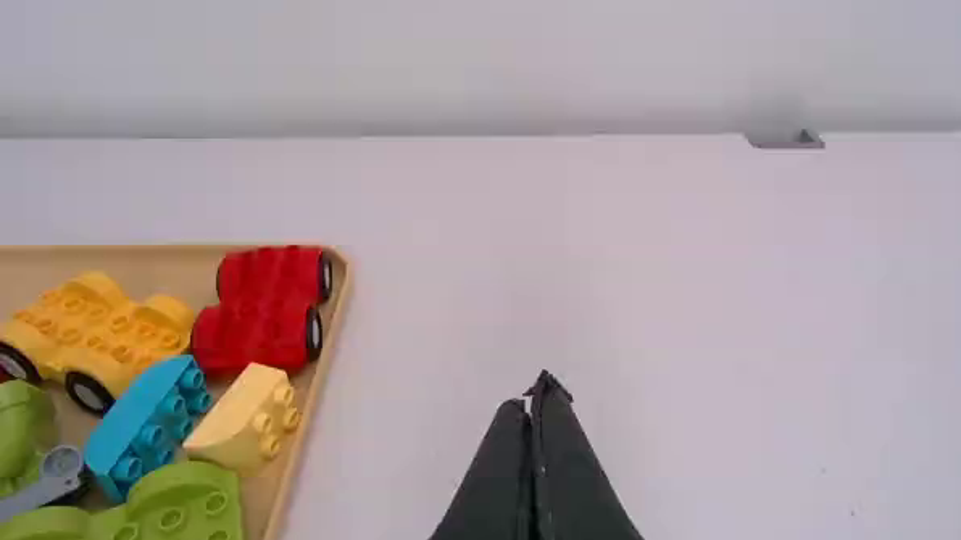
The gap from the gripper tips to the red car is around 27 cm.
Aligning the claw with the green hollow block at (178, 531) in the gripper frame takes 14 cm left and 15 cm down.
The approach-axis offset between the TCP and the wooden tray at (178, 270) is 27 cm.
The forward offset of the pale yellow block at (245, 426) from the gripper's fingertips along the gripper's pointing direction is 13 cm.
To be level with the green hollow block at (178, 531), the gripper must still advance 9 cm.
Laterally, the wooden tray lies away from the gripper tips by 23 cm left.
The horizontal offset in the image from the tool tip to the pale yellow block at (245, 426) is 12 cm left.
